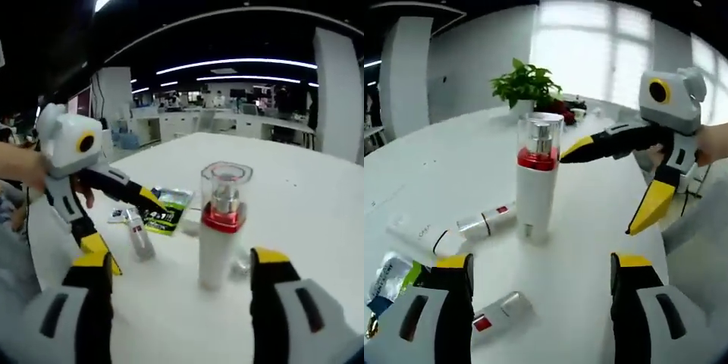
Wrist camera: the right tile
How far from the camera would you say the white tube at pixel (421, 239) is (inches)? 6.2
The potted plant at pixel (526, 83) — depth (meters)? 0.748
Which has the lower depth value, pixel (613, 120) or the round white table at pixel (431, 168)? round white table at pixel (431, 168)
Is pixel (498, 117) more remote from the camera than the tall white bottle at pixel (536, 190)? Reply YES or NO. YES
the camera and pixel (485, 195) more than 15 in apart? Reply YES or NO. NO
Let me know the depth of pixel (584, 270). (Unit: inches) 7.3
